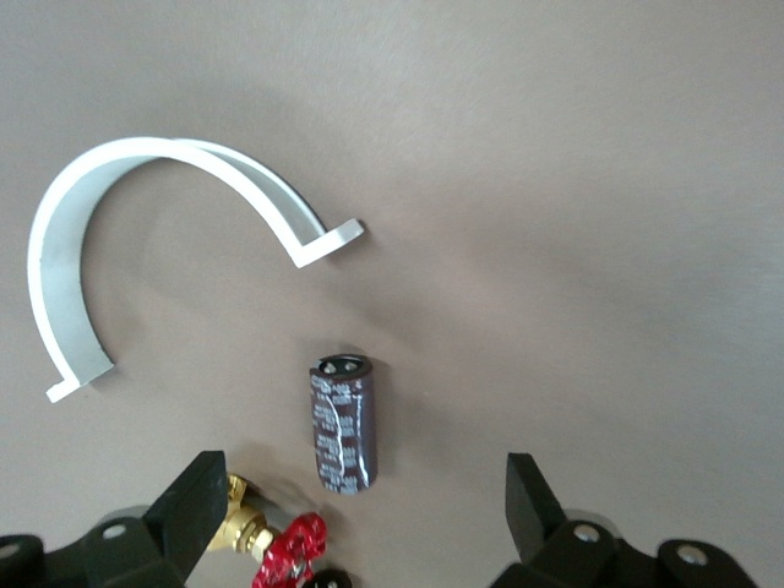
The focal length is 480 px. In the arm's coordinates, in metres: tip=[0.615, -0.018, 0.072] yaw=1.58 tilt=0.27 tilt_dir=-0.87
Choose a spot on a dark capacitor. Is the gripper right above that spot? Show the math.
Dark capacitor: pixel (344, 424)
Spot straight below the gripper: (406, 386)
Offset right in the picture ≈ -0.023 m
Offset up in the picture ≈ -0.008 m
Picture right, in the arm's axes = (cos(yaw), sin(yaw)) = (cos(1.58), sin(1.58)) = (-0.009, 1.000)
Picture up, in the arm's axes = (-sin(yaw), cos(yaw)) = (-1.000, -0.009)
Move = offset right × picture right + offset up × picture up = -0.023 × (-0.009, 1.000) + (-0.008) × (-1.000, -0.009) = (0.008, -0.023) m
New position = tip + move = (0.615, -0.018) + (0.008, -0.023) = (0.623, -0.041) m
Distance to move = √(0.008² + (-0.023)²) = 0.024 m
Lined up (within 0.02 m)? 0.024 ≥ 0.02, so no
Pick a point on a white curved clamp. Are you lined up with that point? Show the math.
White curved clamp: pixel (63, 249)
Spot straight below the gripper: (406, 386)
Offset right in the picture ≈ -0.177 m
Offset up in the picture ≈ 0.069 m
Picture right, in the arm's axes = (cos(yaw), sin(yaw)) = (cos(1.58), sin(1.58)) = (-0.009, 1.000)
Picture up, in the arm's axes = (-sin(yaw), cos(yaw)) = (-1.000, -0.009)
Move = offset right × picture right + offset up × picture up = -0.177 × (-0.009, 1.000) + 0.069 × (-1.000, -0.009) = (-0.067, -0.178) m
New position = tip + move = (0.615, -0.018) + (-0.067, -0.178) = (0.548, -0.196) m
Distance to move = √((-0.067)² + (-0.178)²) = 0.190 m
Lined up (within 0.02 m)? 0.190 ≥ 0.02, so no
